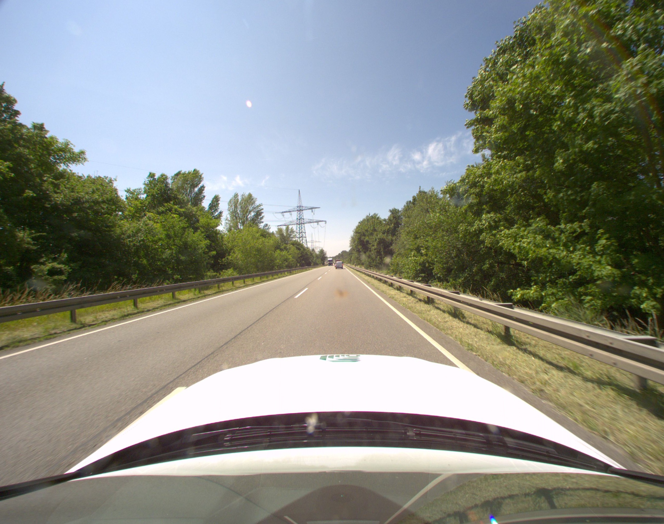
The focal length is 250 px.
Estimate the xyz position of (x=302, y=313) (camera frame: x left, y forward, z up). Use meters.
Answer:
(1.01, 7.39, -1.57)

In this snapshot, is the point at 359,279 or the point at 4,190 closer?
the point at 4,190

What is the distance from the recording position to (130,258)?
15094 millimetres

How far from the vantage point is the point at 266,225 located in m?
61.4

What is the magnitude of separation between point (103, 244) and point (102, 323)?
30.7ft

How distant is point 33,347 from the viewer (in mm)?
4733

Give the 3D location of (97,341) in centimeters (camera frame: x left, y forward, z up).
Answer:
(486, 505, -164)

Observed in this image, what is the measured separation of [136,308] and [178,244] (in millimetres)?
8426

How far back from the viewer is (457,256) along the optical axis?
14.2m

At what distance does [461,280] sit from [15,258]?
19.1 metres

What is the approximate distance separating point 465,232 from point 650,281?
663 cm

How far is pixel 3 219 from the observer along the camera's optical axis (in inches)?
355

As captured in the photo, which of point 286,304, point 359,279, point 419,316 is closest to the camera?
point 419,316

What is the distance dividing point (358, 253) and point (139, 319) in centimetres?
5804

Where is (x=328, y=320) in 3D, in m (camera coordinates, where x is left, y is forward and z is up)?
(0.23, 6.62, -1.58)

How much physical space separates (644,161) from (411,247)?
14835mm

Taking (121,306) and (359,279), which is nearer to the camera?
(121,306)

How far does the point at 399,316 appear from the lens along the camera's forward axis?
678 cm

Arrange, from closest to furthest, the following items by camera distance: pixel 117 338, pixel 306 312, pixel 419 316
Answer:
pixel 117 338 < pixel 419 316 < pixel 306 312

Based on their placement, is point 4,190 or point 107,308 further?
point 4,190

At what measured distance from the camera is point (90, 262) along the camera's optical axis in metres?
12.0

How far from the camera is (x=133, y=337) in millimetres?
5278

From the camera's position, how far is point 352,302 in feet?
30.9
